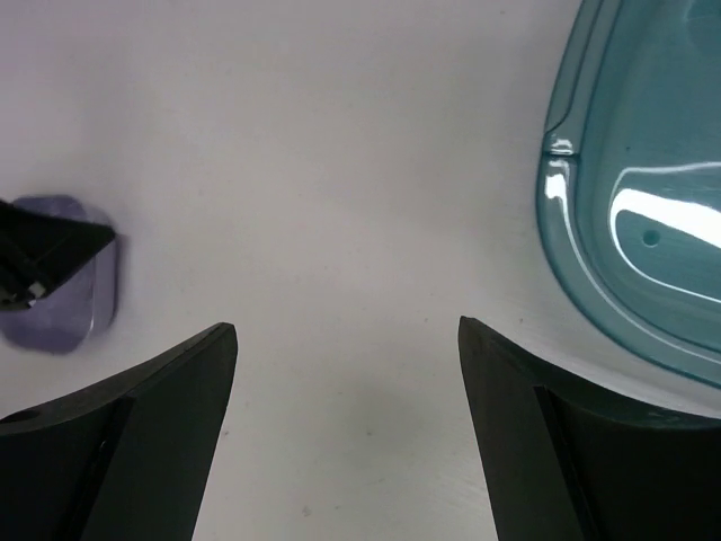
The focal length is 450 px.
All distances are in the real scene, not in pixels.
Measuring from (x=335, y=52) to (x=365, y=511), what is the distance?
0.331 metres

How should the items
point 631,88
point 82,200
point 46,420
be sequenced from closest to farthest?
point 46,420 < point 631,88 < point 82,200

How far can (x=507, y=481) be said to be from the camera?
0.331 feet

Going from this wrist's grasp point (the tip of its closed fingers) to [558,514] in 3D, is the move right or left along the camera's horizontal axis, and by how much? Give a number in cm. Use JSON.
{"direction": "right", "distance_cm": 3.8}

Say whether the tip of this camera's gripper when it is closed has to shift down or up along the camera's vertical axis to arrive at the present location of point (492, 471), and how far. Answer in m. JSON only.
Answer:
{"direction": "down", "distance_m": 0.031}

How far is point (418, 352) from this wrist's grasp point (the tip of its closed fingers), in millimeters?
160

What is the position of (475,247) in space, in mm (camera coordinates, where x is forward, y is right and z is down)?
(286, 73, -17)

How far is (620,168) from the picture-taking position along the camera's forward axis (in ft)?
0.835

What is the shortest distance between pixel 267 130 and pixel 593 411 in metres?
0.325

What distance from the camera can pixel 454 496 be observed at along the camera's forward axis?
290 millimetres

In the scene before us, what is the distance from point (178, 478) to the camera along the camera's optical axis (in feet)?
0.334

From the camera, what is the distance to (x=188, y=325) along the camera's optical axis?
1.227 ft

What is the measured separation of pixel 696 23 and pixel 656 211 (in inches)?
4.08

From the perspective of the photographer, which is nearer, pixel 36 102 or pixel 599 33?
pixel 599 33

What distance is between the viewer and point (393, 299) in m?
0.306

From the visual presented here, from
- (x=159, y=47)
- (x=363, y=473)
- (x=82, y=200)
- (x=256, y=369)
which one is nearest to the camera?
(x=363, y=473)

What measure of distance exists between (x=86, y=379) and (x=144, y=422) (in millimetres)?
407

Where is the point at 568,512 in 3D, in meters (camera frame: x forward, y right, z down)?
(0.071, 0.033, 0.039)

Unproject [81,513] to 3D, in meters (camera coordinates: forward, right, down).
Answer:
(0.068, -0.044, 0.037)

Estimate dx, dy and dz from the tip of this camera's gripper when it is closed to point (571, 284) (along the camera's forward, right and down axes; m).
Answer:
(0.115, 0.130, -0.013)

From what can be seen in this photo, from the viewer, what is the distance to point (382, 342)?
0.309 m

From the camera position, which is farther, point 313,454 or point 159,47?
point 159,47

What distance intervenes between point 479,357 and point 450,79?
22.9 cm

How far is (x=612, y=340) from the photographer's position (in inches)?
10.09

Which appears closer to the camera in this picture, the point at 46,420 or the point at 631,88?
the point at 46,420

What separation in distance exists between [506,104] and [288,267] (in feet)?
0.617

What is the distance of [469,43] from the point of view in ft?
0.947
